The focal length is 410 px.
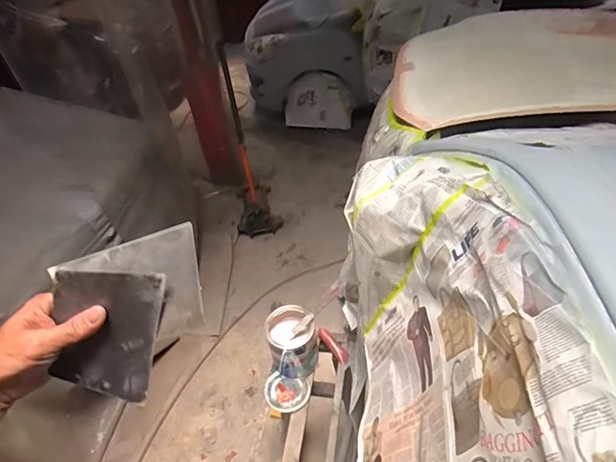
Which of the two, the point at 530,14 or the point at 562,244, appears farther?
the point at 530,14

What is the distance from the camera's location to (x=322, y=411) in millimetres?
1992

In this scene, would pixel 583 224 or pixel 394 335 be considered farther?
pixel 394 335

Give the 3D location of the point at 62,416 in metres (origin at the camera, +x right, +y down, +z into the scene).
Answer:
(-1.092, 0.828, 1.854)

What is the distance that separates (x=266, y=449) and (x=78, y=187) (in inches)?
58.24

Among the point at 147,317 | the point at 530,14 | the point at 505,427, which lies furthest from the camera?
the point at 530,14

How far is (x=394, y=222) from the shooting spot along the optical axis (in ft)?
2.990

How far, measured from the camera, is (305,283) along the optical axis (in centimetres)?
250.8

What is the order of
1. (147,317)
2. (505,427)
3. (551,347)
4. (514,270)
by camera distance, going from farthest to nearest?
(514,270) → (505,427) → (551,347) → (147,317)

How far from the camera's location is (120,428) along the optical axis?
2.000 metres

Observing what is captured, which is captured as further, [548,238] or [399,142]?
[399,142]

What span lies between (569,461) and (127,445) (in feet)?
6.855

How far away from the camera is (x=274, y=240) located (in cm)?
281.6

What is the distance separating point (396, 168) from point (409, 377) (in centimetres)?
53.7

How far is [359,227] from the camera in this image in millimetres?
1041

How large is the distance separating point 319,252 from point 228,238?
0.630m

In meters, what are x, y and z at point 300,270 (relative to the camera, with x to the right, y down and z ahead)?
(-0.044, 0.255, 2.618)

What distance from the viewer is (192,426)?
2.003 metres

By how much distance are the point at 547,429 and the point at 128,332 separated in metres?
0.437

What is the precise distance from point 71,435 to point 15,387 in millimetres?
1863

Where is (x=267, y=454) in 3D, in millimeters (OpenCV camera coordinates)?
(-184, 1037, 1887)

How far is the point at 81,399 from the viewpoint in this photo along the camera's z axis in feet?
6.254

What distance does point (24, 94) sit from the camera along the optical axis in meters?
2.038
